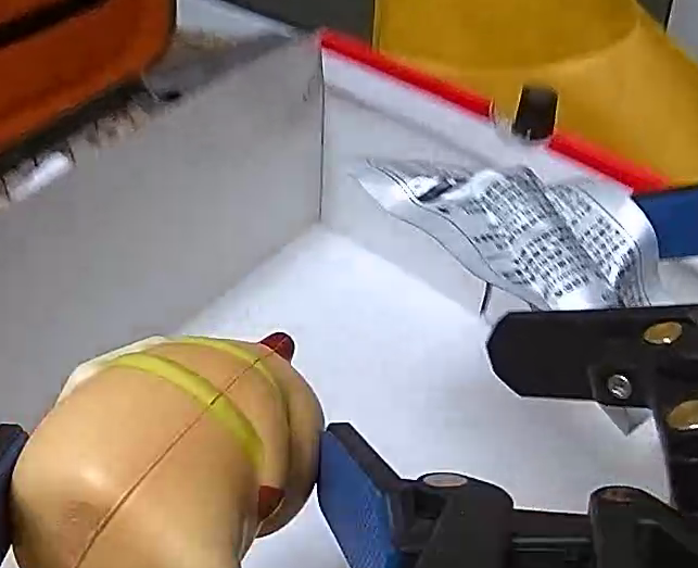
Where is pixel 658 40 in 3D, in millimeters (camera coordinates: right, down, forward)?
(237, -174, 558)

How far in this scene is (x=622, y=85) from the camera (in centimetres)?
52.9

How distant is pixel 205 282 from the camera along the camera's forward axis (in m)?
0.36

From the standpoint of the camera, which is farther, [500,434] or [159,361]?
[500,434]

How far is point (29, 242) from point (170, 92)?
0.794 ft

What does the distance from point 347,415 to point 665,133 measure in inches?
13.28

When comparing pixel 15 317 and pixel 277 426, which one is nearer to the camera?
pixel 277 426

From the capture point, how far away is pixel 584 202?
0.690 feet

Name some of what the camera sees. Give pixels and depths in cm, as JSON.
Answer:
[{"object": "tan pig-shaped toy", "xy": [170, 481], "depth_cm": 11.3}, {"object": "open red-edged white cardboard box", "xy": [418, 385], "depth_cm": 34.6}]

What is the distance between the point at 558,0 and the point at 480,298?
25.0 cm

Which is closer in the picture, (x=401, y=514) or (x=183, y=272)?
(x=401, y=514)

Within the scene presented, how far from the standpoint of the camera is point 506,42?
20.73 inches

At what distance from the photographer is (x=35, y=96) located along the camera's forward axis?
0.43 metres

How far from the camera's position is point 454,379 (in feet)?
1.14

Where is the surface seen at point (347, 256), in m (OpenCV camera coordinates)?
(0.000, -0.013, 0.402)

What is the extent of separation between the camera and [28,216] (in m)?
0.26

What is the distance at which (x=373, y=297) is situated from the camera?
384 millimetres

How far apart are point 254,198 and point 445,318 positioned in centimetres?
10.4
